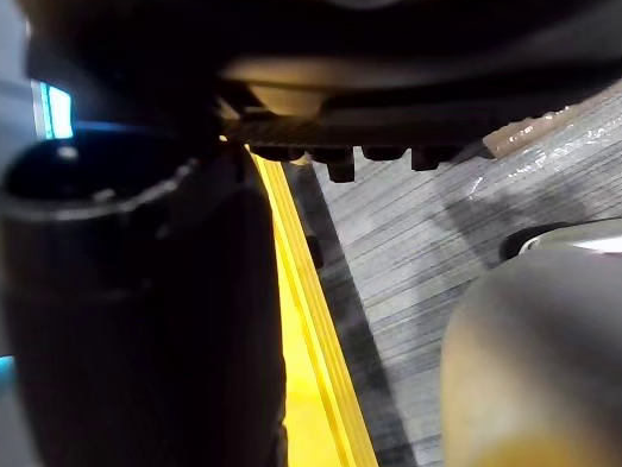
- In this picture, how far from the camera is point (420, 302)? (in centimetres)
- Roughly 64.9 cm from the viewpoint.
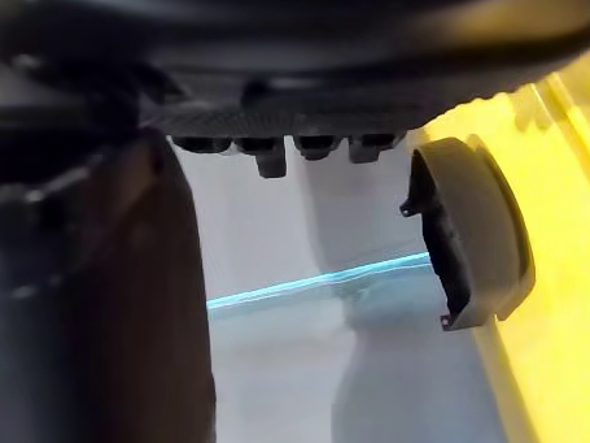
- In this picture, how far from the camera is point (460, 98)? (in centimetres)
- Roughly 6.7 cm from the viewpoint.
